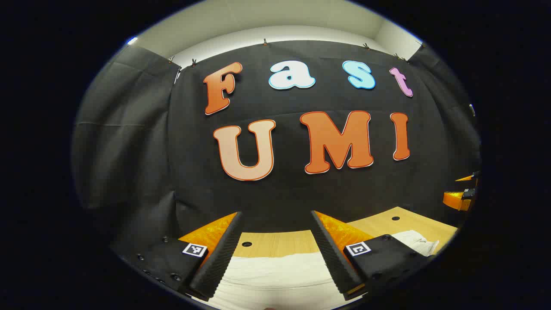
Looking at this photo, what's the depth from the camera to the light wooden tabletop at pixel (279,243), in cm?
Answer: ~61.9 cm.
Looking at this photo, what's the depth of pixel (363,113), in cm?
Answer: ~56.4 cm.
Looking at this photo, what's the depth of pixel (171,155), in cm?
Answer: ~66.1 cm.
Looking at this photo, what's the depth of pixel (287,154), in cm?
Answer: ~65.2 cm.
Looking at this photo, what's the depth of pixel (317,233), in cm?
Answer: ~11.1 cm.
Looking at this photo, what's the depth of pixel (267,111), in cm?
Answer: ~65.5 cm.
